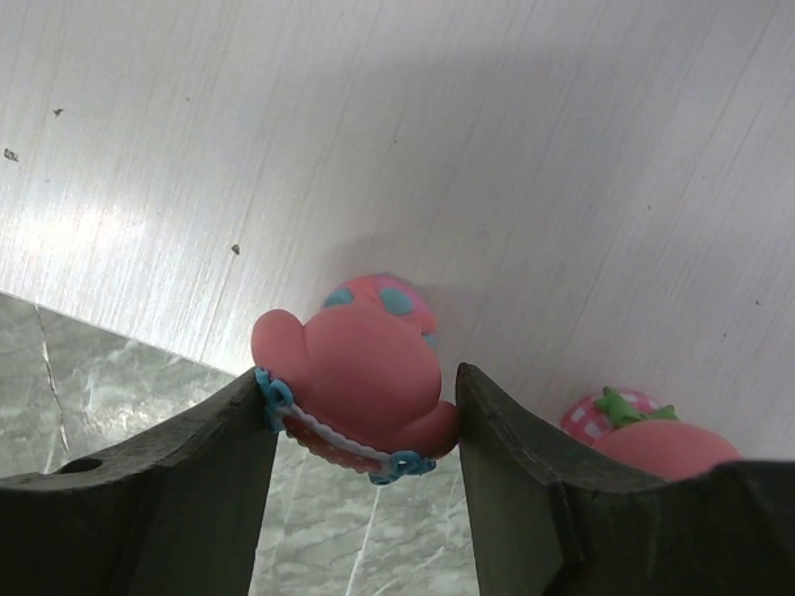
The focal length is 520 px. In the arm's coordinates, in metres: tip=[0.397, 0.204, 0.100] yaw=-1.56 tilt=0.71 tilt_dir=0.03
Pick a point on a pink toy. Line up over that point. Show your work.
Pink toy: at (347, 379)
Spot straight below the gripper: (367, 375)
Offset right in the picture: about -0.003 m
Offset up in the picture: about 0.008 m
Picture right, in the arm's axes = (cos(yaw), sin(yaw)) = (cos(-1.56), sin(-1.56)) = (0.011, -1.000)
Picture up, in the arm's axes = (-sin(yaw), cos(yaw)) = (1.000, 0.011)
Move = offset right * picture right + offset up * picture up = -0.003 * (0.011, -1.000) + 0.008 * (1.000, 0.011) = (0.008, 0.003) m
Goal = tip + move = (0.397, 0.204) + (0.008, 0.003) = (0.405, 0.207) m
Distance to move = sqrt(0.008^2 + 0.003^2) = 0.009 m
Lined up already (within 0.02 m)? 0.009 < 0.02, so yes
